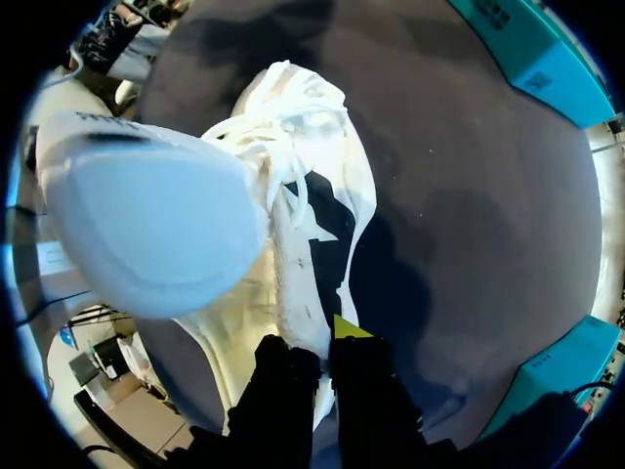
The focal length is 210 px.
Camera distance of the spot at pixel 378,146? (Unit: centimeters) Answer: 16.7 centimetres
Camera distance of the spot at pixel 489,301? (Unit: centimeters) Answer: 16.2 centimetres
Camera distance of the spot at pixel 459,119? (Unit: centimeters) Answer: 15.3 centimetres
